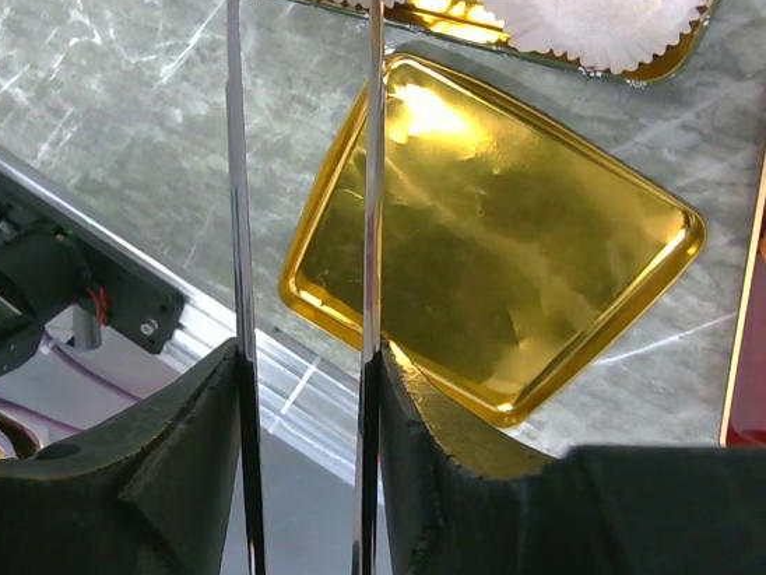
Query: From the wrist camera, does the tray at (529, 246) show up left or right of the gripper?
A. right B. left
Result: A. right
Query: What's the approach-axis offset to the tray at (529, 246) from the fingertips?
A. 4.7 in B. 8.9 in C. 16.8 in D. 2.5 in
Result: A. 4.7 in
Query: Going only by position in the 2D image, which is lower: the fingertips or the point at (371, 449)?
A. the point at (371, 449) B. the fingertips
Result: A. the point at (371, 449)
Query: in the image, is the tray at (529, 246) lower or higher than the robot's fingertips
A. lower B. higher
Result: B. higher
